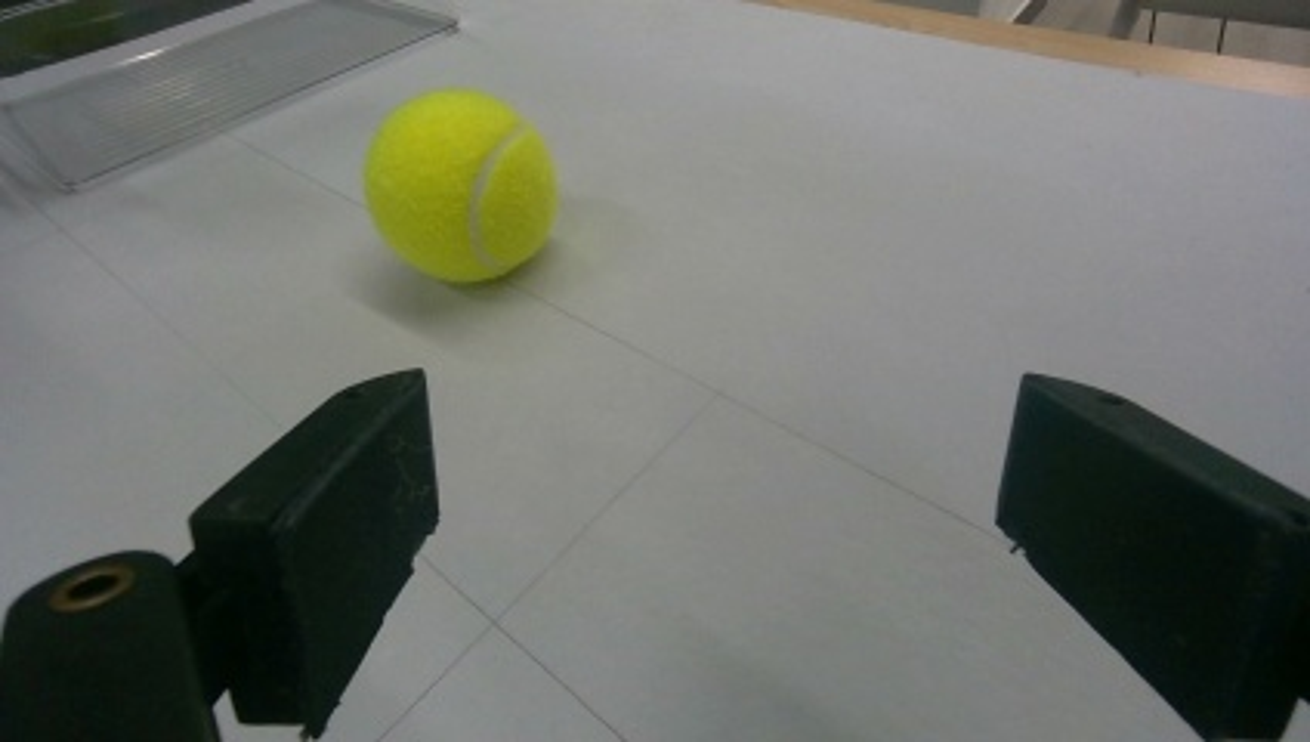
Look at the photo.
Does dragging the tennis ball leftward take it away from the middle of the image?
yes

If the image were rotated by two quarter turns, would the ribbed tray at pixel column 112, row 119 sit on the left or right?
right

